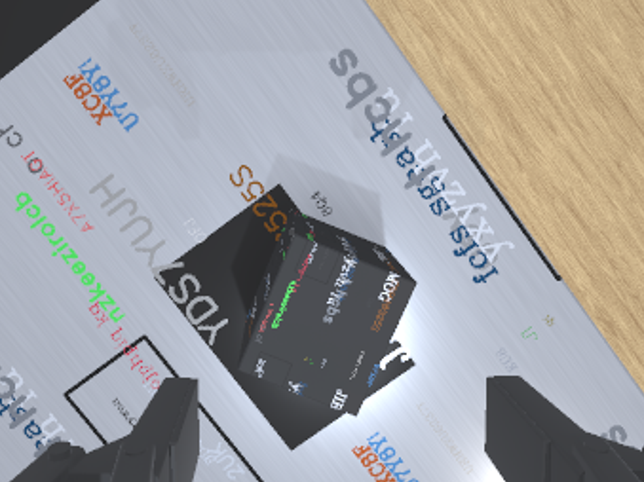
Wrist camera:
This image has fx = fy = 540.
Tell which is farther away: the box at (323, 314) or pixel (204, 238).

pixel (204, 238)

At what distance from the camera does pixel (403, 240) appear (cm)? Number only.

32.0

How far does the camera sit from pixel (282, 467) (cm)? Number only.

34.5

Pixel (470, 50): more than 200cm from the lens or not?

No.

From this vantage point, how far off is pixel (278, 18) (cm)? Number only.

28.7

